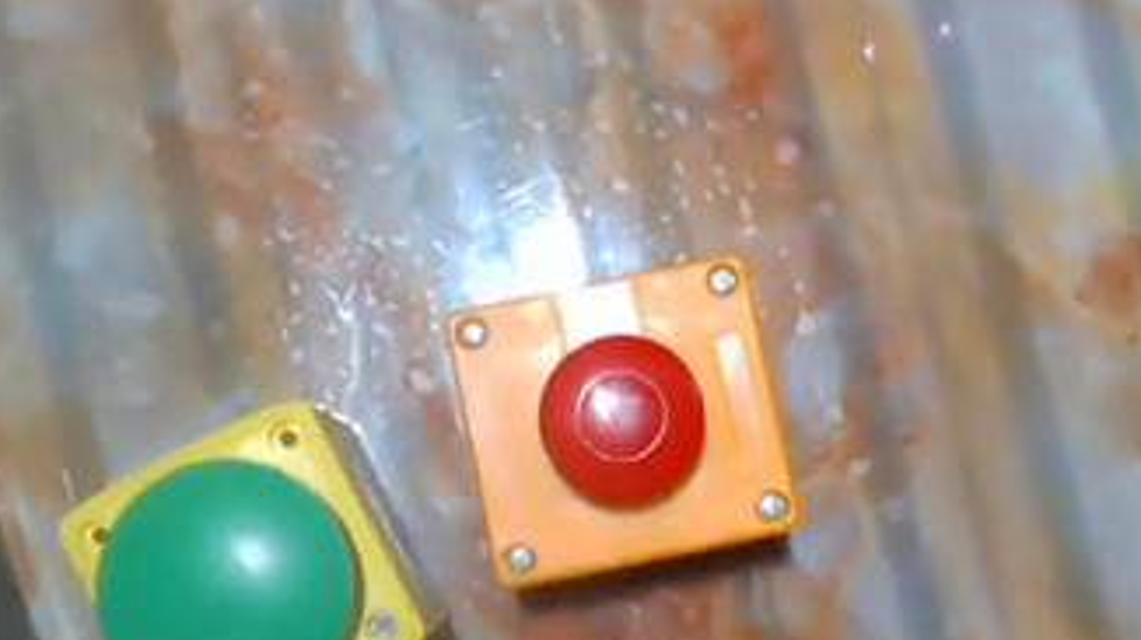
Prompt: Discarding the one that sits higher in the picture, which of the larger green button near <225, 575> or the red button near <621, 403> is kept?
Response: The larger green button

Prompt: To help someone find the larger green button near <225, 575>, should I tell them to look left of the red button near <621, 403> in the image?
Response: Yes

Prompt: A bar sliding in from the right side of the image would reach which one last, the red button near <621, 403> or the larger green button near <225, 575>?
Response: The larger green button

